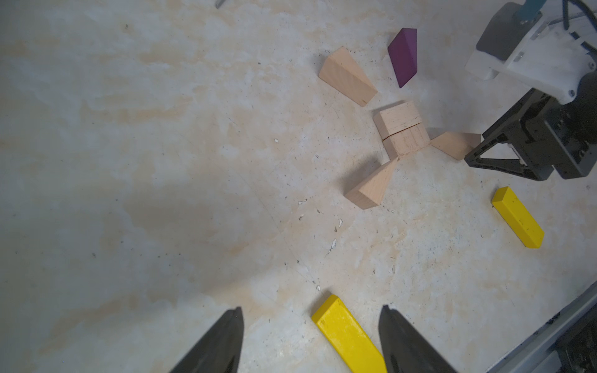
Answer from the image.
What's the range from the camera to point (x=418, y=42)? In this image, the depth of point (x=418, y=42) is roughly 30.3 cm.
the depth at point (x=157, y=320)? The z-distance from the camera to point (x=157, y=320) is 15.2 cm.
Tell me how far into the scene point (x=176, y=57) sits, measured from the camera. The distance between the lens and point (x=176, y=57) is 18.9 cm.
